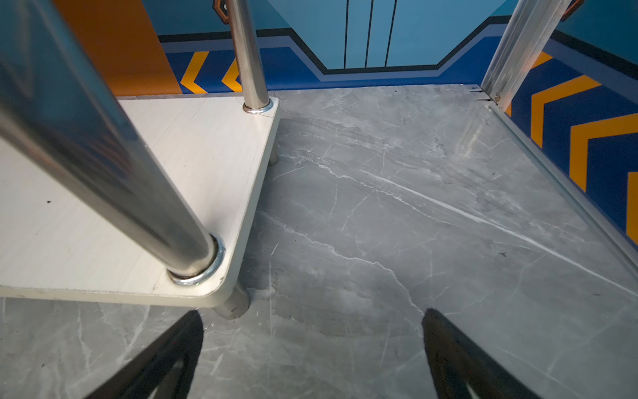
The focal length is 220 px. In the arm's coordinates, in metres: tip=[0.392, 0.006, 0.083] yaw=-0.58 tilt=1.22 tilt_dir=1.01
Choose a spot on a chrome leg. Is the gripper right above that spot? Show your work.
Chrome leg: pixel (233, 308)
Where the gripper would land: (318, 358)
Gap right in the image ≈ -0.058 m
Gap up in the image ≈ 0.025 m
Image right, in the arm's axes = (cos(yaw), sin(yaw)) = (cos(-0.58), sin(-0.58)) = (0.836, -0.548)
Image up, in the arm's axes = (-sin(yaw), cos(yaw)) = (0.548, 0.836)
Move = gap right * image right + gap up * image up = -0.058 * (0.836, -0.548) + 0.025 * (0.548, 0.836) = (-0.035, 0.053) m
New position = tip + move = (0.392, 0.006) + (-0.035, 0.053) = (0.357, 0.059) m
Length of the move = sqrt((-0.035)^2 + 0.053^2) = 0.064 m
Lined up (within 0.02 m)? 0.064 >= 0.02, so no
